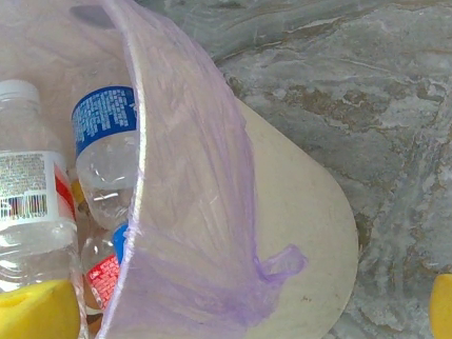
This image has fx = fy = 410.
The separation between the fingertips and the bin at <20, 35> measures twenty-six centimetres.
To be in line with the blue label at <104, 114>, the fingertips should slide nine centimetres left.
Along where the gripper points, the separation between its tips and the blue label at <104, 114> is seventeen centimetres.
